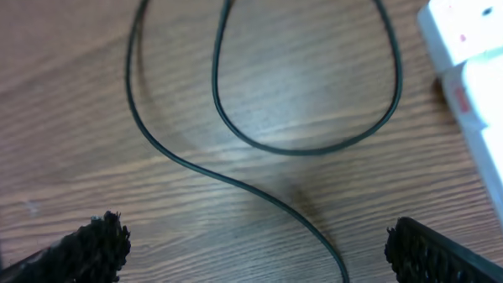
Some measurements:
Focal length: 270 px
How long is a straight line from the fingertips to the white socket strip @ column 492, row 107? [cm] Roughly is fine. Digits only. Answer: 17
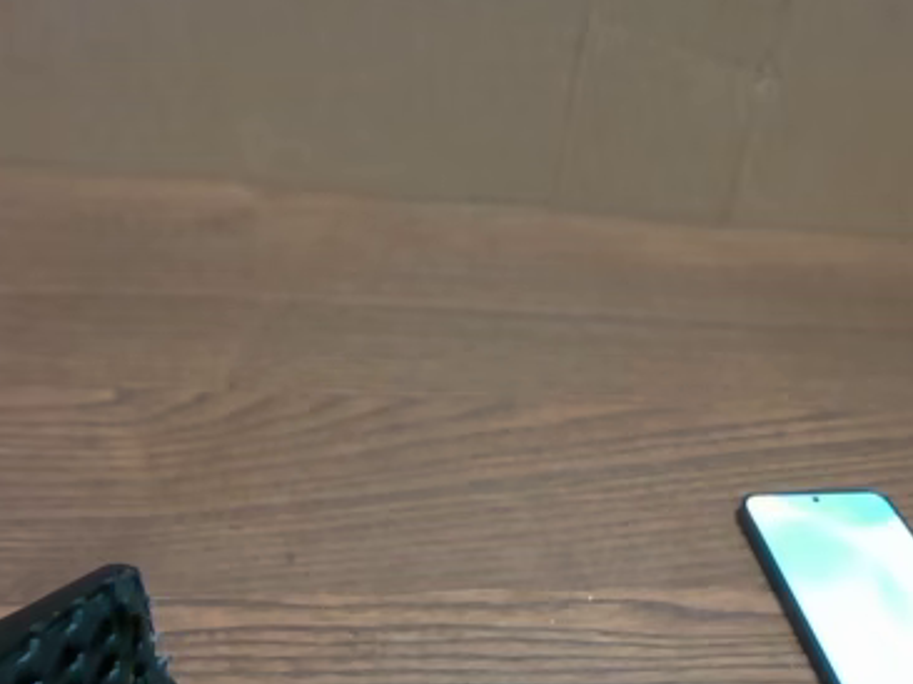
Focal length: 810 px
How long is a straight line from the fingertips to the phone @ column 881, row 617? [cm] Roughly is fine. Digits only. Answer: 27
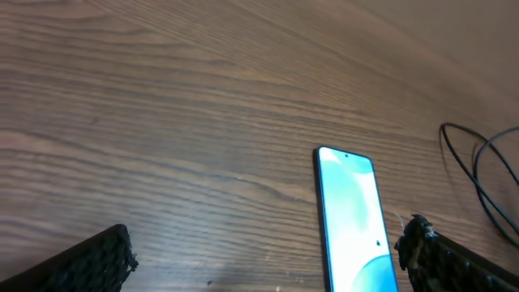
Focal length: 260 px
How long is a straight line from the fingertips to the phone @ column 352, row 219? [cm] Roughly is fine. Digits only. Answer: 18
